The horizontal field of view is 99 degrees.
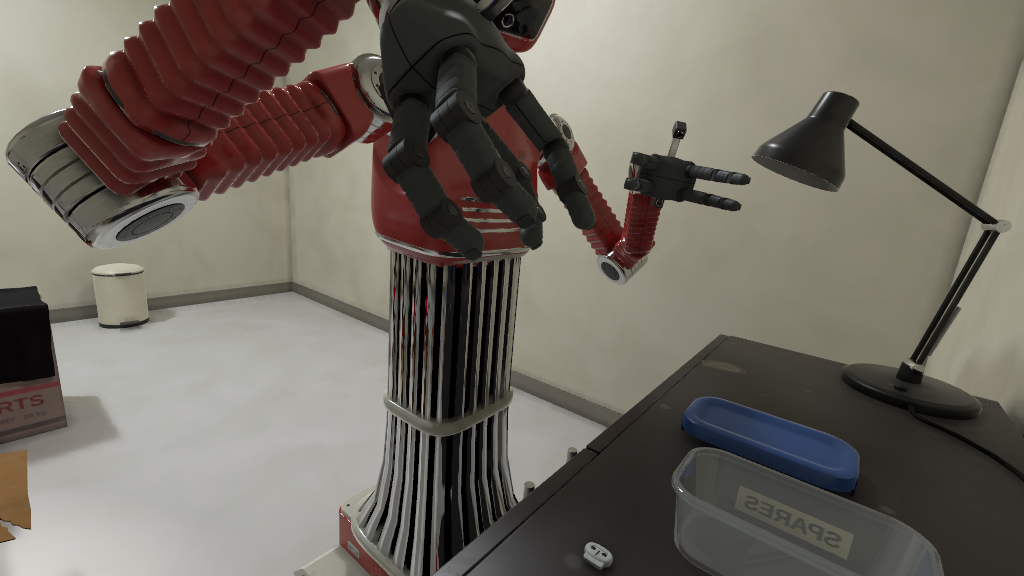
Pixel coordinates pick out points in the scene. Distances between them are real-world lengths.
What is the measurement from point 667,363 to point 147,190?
182.2cm

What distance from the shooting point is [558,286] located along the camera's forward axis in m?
2.15

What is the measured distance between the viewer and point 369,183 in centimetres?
300.6

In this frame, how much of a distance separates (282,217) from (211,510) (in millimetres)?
2863

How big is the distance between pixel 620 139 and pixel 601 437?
1.61 metres

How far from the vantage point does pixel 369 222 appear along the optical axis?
3.06m

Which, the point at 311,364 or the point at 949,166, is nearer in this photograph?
the point at 949,166

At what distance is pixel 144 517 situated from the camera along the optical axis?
52.58 inches

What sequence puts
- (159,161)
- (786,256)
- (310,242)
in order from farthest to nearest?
(310,242) > (786,256) > (159,161)

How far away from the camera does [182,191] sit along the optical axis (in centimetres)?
39.5

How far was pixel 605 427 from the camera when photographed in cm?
206.7

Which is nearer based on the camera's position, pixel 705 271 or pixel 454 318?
pixel 454 318

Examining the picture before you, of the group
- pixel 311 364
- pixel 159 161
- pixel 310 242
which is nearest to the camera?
pixel 159 161

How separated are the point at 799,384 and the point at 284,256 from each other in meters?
3.97

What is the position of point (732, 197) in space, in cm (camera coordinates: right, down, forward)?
(81.9, -33.6, 162.1)

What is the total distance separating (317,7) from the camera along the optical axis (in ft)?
0.98

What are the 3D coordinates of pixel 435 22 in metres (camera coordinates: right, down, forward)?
(-0.040, -0.138, 0.228)

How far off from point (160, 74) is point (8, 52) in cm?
349.5

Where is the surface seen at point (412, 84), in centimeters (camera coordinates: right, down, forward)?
(-5.5, -11.3, 24.2)

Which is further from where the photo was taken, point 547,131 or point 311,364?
point 311,364

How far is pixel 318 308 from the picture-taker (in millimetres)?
3492

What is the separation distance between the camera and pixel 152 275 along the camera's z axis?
3109 mm

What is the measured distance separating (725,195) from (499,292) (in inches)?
45.66
